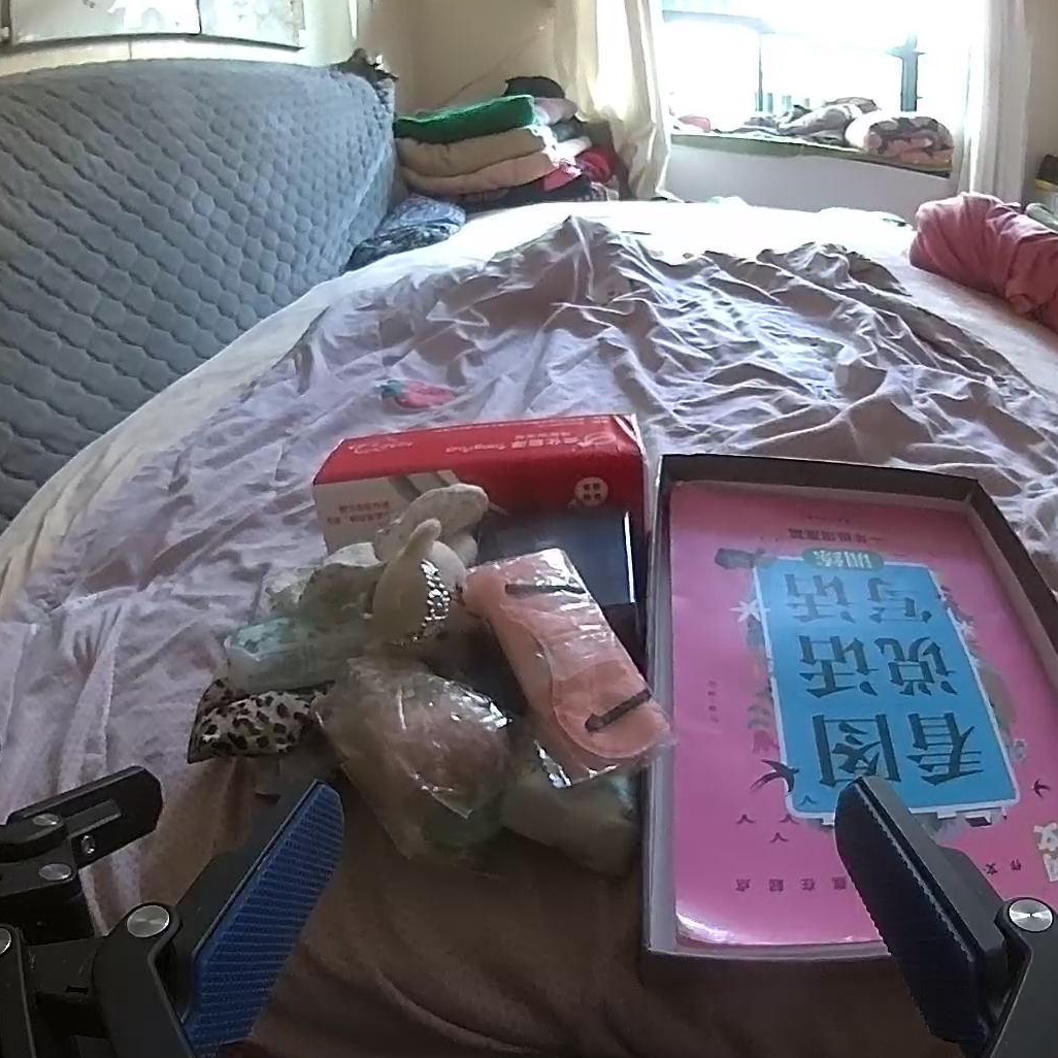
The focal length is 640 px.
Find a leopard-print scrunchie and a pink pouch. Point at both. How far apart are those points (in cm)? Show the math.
Leopard-print scrunchie: pixel (245, 720), depth ~ 20.9 cm
Pink pouch: pixel (564, 664), depth ~ 22.3 cm
Gap across the image ~ 12.1 cm
Depth gap = 22.3 - 20.9 = 1.4 cm
Total distance = sqrt(gap across the image**2 + depth gap**2) = sqrt(12.1**2 + 1.4**2) = 12.2 cm
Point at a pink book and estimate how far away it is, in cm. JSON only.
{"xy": [855, 701], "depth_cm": 28.0}
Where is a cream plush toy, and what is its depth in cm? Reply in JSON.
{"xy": [411, 576], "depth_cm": 23.2}
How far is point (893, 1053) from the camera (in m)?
0.18
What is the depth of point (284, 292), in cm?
99.4
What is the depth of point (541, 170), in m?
1.59
